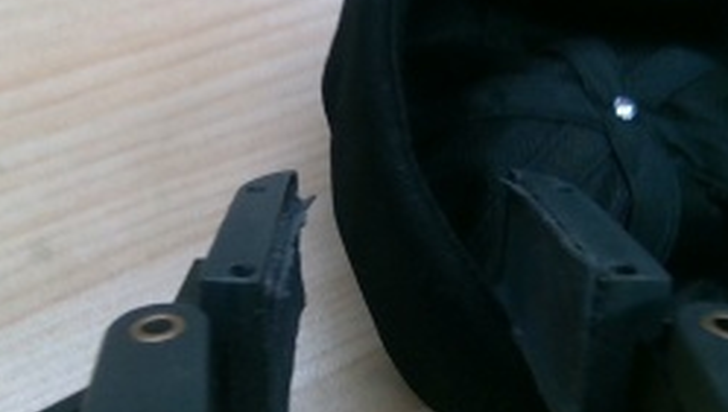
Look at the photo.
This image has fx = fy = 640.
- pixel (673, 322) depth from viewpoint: 7.1 cm
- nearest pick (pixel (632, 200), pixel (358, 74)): pixel (358, 74)
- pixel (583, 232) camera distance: 8.4 cm
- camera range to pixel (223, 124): 19.2 cm
